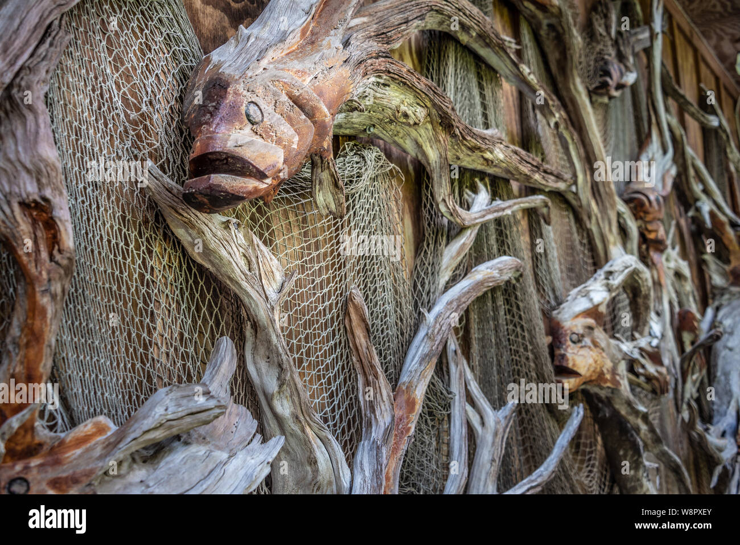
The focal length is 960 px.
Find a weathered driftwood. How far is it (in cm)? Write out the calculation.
Pixel: (262, 343)
Edge pixels: (151, 163), (328, 492)
Size in pixels = √((328 − 151)² + (492 − 163)²) = 374 px
True size ≈ 60.0 cm
Depth = focal length × true size ÷ size in pixels = 960 × 60.0 ÷ 374 = 154.0 cm
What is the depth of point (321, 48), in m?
1.588
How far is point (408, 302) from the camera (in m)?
1.882
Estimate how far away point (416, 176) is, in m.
1.985
